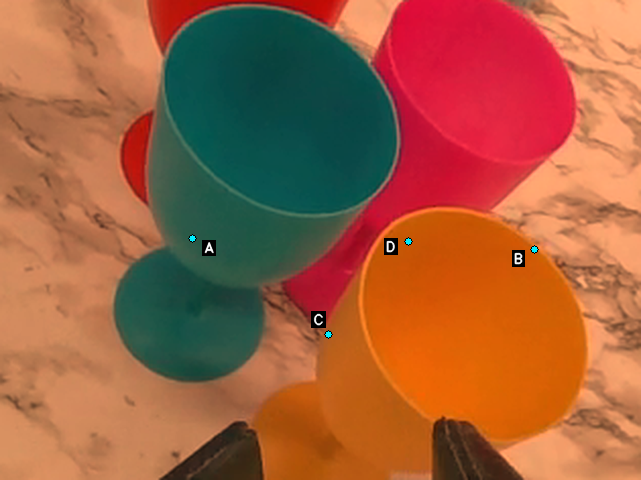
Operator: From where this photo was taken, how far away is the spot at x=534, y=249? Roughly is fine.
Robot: 276 millimeters
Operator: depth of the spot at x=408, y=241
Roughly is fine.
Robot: 275 millimeters
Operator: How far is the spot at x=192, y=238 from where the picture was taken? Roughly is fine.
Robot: 281 millimeters
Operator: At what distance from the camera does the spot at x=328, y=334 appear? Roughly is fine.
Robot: 275 millimeters
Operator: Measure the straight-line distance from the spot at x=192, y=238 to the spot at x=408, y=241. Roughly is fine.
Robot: 74 millimeters
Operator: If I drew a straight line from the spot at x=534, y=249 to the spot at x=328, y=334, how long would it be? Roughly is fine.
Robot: 78 millimeters
